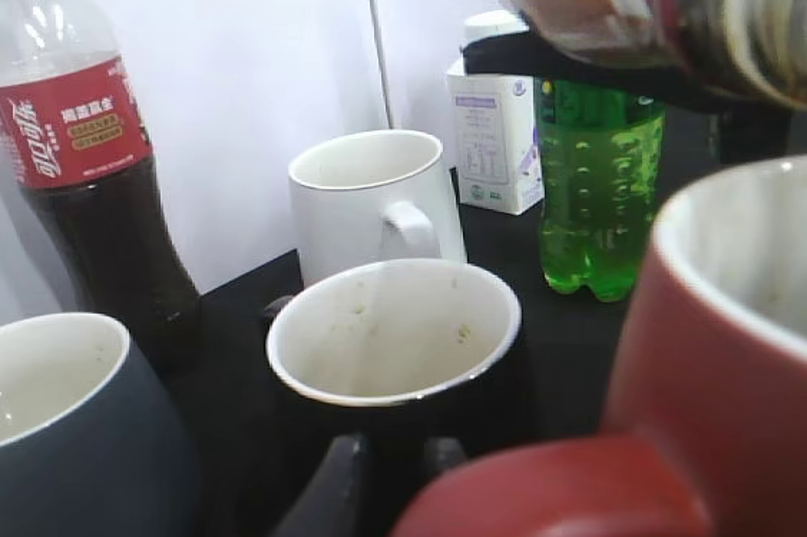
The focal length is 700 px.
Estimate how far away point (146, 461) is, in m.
0.229
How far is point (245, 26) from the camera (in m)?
0.412
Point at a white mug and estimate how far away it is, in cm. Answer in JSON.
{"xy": [373, 195], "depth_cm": 32.0}
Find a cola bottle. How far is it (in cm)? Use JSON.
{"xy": [42, 57], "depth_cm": 29.2}
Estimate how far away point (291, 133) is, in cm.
45.2
